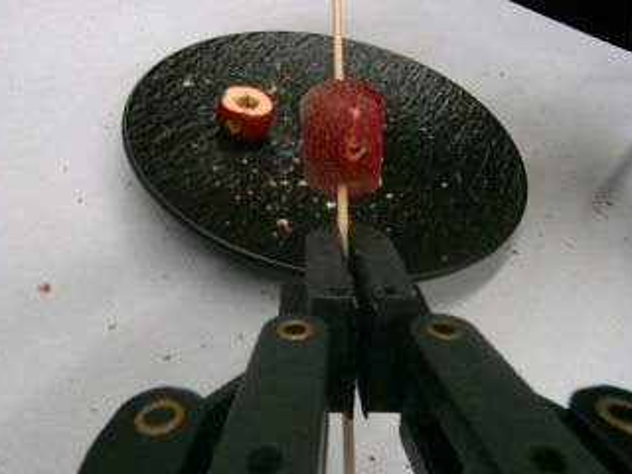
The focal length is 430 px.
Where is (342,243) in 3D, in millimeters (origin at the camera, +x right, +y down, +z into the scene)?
(5, 1, 90)

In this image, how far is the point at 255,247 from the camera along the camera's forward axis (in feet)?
0.535

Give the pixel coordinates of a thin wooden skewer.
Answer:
[336,40]

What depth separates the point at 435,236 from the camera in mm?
193

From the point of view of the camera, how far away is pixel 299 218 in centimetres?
19.1

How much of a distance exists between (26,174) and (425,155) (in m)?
0.203

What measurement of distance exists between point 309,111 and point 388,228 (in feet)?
0.362

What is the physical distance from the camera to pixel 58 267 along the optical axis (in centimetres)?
16.6

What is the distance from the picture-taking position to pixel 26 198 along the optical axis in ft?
0.611

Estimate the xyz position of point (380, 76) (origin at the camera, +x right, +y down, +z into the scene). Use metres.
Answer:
(0.042, -0.107, 0.286)

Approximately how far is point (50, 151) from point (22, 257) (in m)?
0.068

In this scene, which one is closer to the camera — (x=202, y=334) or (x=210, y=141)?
(x=202, y=334)

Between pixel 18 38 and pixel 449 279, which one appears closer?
pixel 449 279

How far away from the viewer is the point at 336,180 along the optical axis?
3.72 inches

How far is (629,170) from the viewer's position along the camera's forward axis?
291mm

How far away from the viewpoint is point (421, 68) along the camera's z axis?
291 millimetres

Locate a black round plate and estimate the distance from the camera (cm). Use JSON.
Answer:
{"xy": [457, 166], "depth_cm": 23.7}

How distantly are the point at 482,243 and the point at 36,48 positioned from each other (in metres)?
0.291

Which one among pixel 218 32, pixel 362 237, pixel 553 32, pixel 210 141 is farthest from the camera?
pixel 553 32
